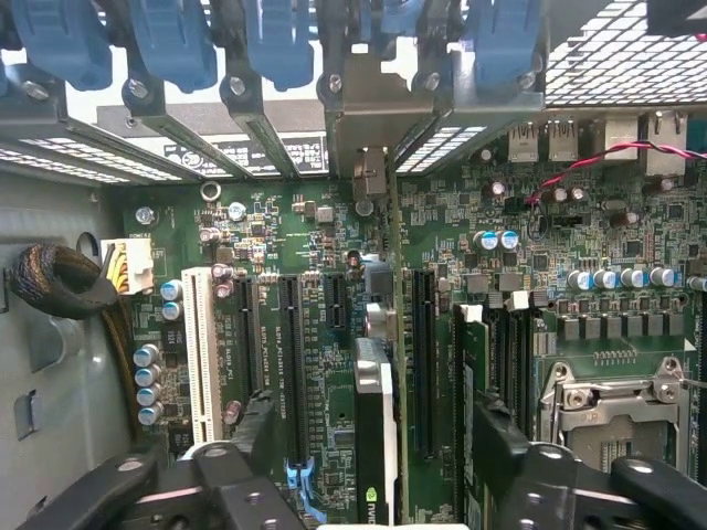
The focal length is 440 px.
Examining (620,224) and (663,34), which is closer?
(663,34)

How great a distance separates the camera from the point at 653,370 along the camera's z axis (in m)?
0.213

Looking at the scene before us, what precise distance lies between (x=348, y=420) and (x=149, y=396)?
92 mm

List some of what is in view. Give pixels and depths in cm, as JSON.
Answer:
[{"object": "gpu", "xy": [375, 399], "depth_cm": 13.7}, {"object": "motherboard", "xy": [530, 275], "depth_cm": 20.7}, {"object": "processor socket", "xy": [613, 403], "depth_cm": 20.8}]

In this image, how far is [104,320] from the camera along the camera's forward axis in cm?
19.2

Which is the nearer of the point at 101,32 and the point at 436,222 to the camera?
the point at 101,32

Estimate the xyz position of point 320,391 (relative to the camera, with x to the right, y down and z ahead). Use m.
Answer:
(-0.015, 0.058, 0.207)

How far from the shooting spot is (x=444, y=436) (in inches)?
8.27

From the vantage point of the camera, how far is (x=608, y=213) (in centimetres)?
20.6

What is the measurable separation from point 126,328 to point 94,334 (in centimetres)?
1.4

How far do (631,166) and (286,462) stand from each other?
204 millimetres

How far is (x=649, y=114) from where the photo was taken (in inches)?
6.82

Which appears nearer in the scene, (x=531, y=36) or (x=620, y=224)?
(x=531, y=36)

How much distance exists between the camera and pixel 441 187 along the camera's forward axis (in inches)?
7.95

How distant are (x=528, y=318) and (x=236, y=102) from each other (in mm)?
163

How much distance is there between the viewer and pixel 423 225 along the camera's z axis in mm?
203

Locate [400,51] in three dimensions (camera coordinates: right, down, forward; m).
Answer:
(0.010, -0.046, 0.090)

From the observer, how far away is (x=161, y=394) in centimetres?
20.2
